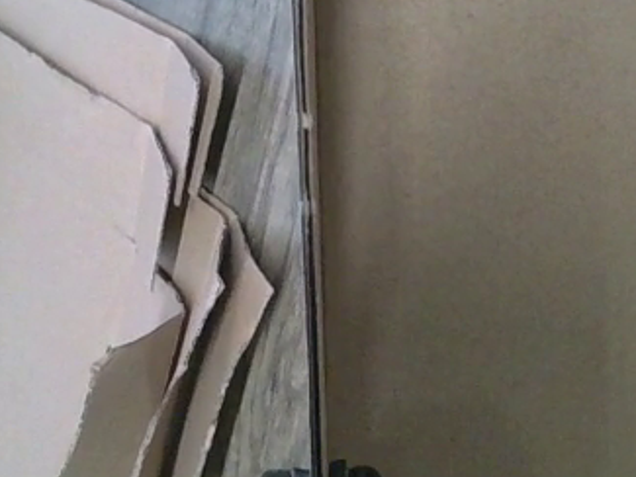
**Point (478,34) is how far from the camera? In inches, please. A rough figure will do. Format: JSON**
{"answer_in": 6}

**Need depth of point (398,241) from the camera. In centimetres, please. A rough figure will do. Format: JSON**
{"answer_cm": 13}

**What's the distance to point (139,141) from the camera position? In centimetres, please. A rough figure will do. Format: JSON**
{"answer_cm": 37}

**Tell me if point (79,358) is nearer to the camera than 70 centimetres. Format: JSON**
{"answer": true}

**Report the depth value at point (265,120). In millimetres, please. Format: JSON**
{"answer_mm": 313}

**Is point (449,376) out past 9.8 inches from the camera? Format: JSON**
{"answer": false}

